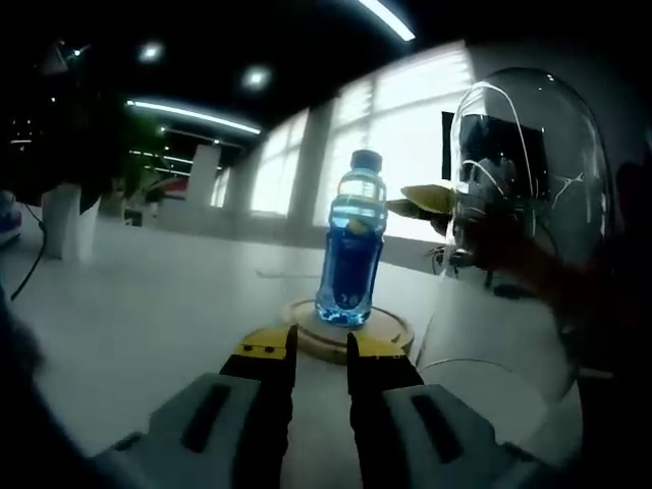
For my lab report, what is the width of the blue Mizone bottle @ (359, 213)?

6.3 cm

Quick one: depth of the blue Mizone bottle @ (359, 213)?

22.6 cm

